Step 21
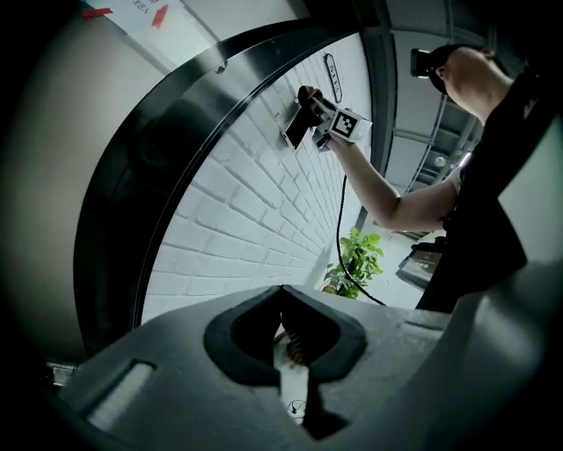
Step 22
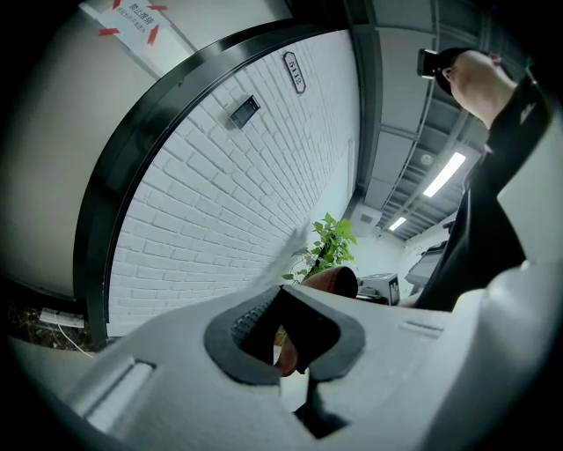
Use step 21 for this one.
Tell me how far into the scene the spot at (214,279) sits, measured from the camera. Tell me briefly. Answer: Somewhere near 327 millimetres.
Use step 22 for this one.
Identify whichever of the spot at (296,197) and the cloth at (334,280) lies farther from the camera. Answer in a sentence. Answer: The spot at (296,197) is farther.
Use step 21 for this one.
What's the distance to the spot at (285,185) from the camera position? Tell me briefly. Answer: About 440 millimetres.
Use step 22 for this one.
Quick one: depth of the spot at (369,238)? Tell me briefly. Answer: Close to 5072 millimetres.
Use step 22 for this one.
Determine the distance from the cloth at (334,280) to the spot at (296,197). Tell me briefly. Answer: ~1028 millimetres
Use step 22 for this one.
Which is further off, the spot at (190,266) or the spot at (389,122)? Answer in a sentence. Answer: The spot at (389,122) is the more distant one.
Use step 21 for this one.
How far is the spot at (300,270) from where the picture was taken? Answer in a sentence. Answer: It's 912 millimetres away.
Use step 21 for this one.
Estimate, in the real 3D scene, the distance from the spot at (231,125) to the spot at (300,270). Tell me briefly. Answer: roughly 903 millimetres
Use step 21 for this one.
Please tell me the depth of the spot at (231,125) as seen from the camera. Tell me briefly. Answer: Approximately 216 millimetres.
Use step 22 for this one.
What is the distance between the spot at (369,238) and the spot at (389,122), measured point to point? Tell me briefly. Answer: Straight line: 4741 millimetres.
